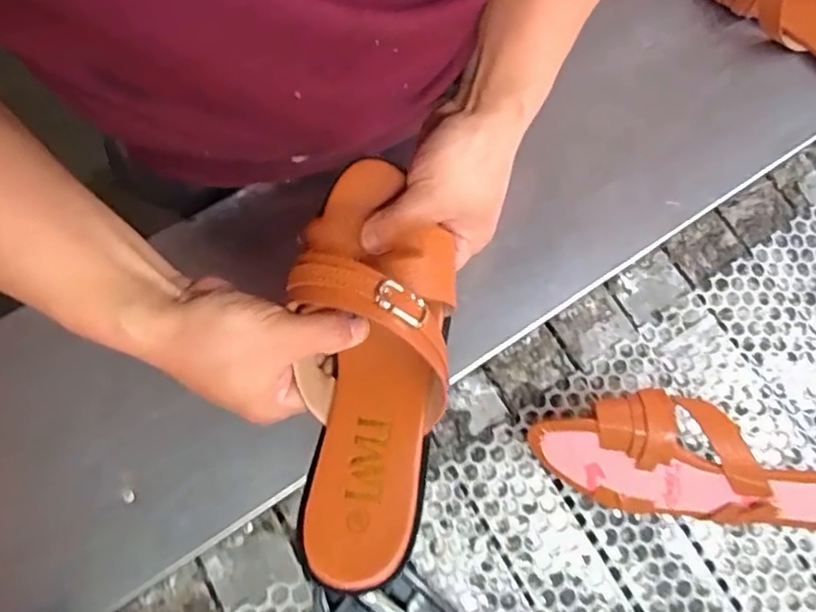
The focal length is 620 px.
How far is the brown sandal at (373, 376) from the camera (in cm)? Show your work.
Endpoints: (368, 157), (368, 591)
True size ~ 24.4 cm
Size in pixels = 591 - 157 = 434 px
Depth = focal length * true size / size in pixels = 620 * 24.4 / 434 = 34.9 cm
